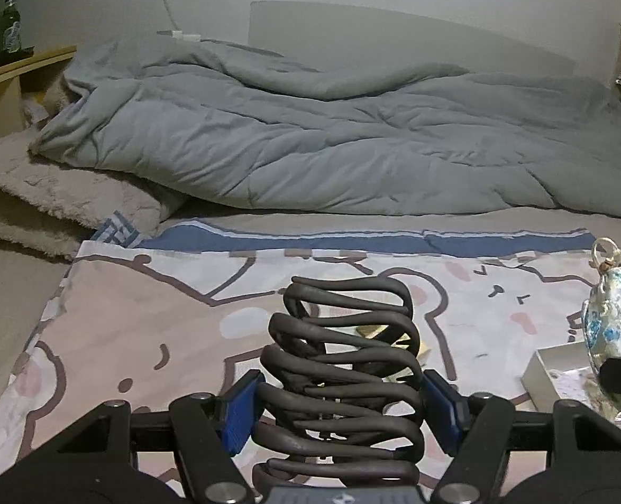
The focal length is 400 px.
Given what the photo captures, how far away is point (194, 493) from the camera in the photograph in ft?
0.193

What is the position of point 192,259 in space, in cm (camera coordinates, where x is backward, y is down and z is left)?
(-53.9, 0.9, 16.5)

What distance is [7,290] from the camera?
489 mm

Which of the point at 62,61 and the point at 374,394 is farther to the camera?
the point at 62,61

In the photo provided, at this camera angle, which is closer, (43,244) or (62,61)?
(43,244)

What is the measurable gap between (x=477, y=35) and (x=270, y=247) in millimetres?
1054

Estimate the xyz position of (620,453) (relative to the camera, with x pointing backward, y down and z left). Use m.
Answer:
(-0.053, 0.040, -0.062)

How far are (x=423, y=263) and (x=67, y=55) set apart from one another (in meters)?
1.146

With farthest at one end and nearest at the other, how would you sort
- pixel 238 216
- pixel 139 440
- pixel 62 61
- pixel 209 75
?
pixel 62 61 > pixel 209 75 > pixel 238 216 > pixel 139 440

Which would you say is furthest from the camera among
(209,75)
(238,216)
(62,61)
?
(62,61)

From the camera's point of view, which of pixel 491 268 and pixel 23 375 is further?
pixel 491 268

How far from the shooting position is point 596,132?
3.065 ft

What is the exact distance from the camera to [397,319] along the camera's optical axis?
0.144 m

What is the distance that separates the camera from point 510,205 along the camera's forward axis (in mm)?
804

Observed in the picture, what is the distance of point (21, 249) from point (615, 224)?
1.305 meters

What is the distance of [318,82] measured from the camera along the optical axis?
3.111ft

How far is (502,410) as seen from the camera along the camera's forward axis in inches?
3.40

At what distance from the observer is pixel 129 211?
2.020ft

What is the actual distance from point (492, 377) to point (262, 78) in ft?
2.655

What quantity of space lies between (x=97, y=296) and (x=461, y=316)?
48.0cm

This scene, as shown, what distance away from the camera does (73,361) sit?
38.2 centimetres

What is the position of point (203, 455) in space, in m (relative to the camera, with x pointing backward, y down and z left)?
(-0.071, 0.041, 0.023)

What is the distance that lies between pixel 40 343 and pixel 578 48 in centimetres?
174.3
